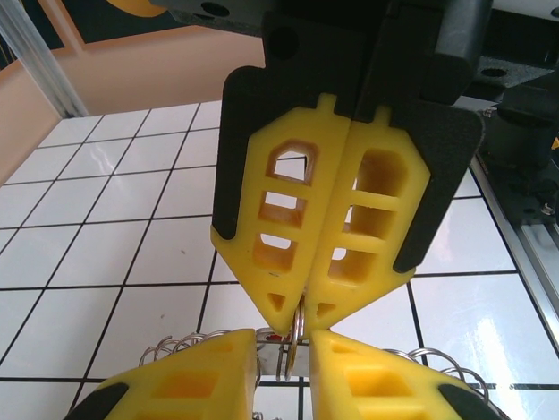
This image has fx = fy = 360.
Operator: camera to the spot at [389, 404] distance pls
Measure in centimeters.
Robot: 5.8
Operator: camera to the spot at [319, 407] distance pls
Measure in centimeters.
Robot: 7.3
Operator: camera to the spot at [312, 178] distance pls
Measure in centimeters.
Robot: 7.8
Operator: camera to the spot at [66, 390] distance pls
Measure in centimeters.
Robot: 31.5
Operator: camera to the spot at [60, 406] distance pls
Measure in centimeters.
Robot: 30.6
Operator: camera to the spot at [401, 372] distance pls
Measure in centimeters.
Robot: 6.8
